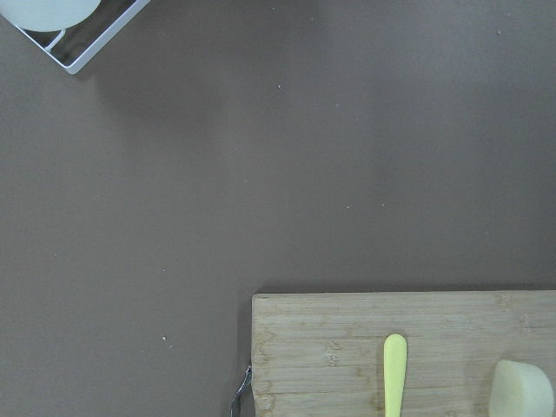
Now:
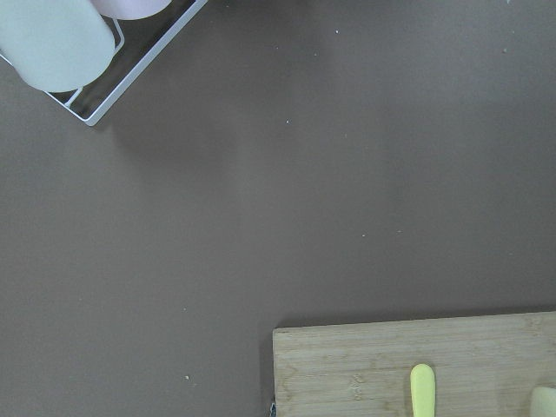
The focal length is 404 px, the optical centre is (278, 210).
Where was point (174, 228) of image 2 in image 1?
[156, 188]
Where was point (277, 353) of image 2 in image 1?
[256, 317]
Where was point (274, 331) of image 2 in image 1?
[254, 296]
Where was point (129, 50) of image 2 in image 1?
out of view
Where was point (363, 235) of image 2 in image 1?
[347, 207]
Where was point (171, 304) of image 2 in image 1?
[151, 264]
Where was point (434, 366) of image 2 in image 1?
[407, 336]
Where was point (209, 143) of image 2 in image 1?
[198, 102]
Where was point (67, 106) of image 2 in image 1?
[47, 50]
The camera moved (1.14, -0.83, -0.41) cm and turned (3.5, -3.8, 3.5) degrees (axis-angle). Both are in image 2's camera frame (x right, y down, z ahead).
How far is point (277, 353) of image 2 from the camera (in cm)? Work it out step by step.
Same point in image 1: (256, 317)
Lens distortion: small
With the camera's turn undone = (256, 317) rotated by (-3.5, 3.8, -3.5) degrees = (290, 344)
Parallax in x = 290 - 277 = 13 px
Pixels from centre = 290 - 278 = 12 px
Depth = (focal length * move right - pixels from centre * move ahead) / parallax = (404 * 1.14 - 12 * (-0.41)) / 13 = (460.56 - (-4.92)) / 13 = 465.48 / 13 = 35.8 cm
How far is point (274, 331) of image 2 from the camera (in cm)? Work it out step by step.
Same point in image 1: (254, 296)
Lens distortion: small
With the camera's turn undone = (254, 296) rotated by (-3.5, 3.8, -3.5) degrees = (287, 323)
Parallax in x = 287 - 274 = 13 px
Pixels from centre = 287 - 278 = 9 px
Depth = (focal length * move right - pixels from centre * move ahead) / parallax = (404 * 1.14 - 9 * (-0.41)) / 13 = (460.56 - (-3.69)) / 13 = 464.25 / 13 = 35.7 cm
